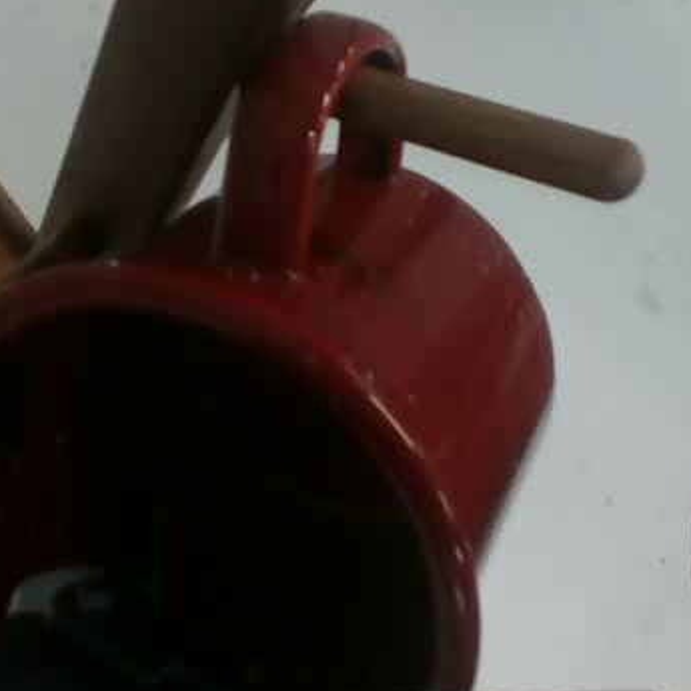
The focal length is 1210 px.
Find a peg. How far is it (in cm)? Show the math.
Pixel: (501, 141)
Edge pixels: (347, 94), (641, 178)
Size in the image = √((641 − 347)² + (178 − 94)²) = 306 px
Real size ≈ 4.5 cm
Distance from the camera = focal length × real size / size in the image = 1210 × 4.5 / 306 = 17.8 cm
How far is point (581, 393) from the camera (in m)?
0.512
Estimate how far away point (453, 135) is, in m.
0.176
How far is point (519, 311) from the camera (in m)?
0.222
